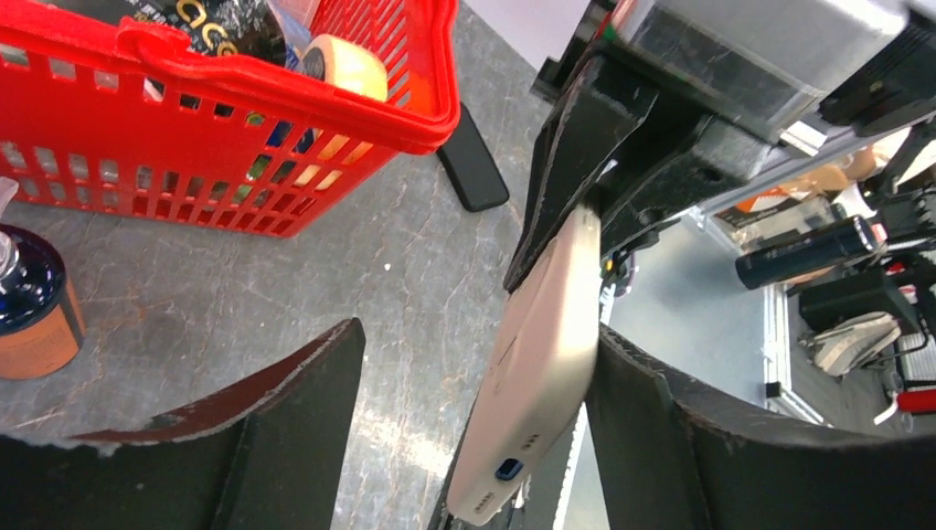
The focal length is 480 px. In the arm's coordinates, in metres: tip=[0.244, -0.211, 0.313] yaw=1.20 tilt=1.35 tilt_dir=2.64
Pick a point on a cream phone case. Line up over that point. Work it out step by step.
Cream phone case: pixel (538, 378)
Spot straight below the gripper: (279, 426)
Offset right in the picture ≈ 0.000 m
Offset up in the picture ≈ -0.022 m (as if seen from straight overhead; perspective puts the point's pixel above the landing spot)
Picture right, in the arm's axes = (cos(yaw), sin(yaw)) = (cos(1.20), sin(1.20)) = (0.362, 0.932)
Picture up, in the arm's axes = (-sin(yaw), cos(yaw)) = (-0.932, 0.362)
Move = offset right × picture right + offset up × picture up = 0.000 × (0.362, 0.932) + (-0.022) × (-0.932, 0.362) = (0.021, -0.008) m
Target = tip + move = (0.244, -0.211) + (0.021, -0.008) = (0.265, -0.219) m
Distance to move = √(0.021² + (-0.008)²) = 0.022 m
Lined up already (within 0.02 m)? 0.022 ≥ 0.02, so no
